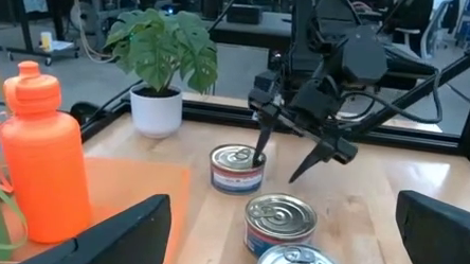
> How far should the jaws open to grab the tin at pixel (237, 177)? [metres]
0.076
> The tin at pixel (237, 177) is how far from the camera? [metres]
0.489
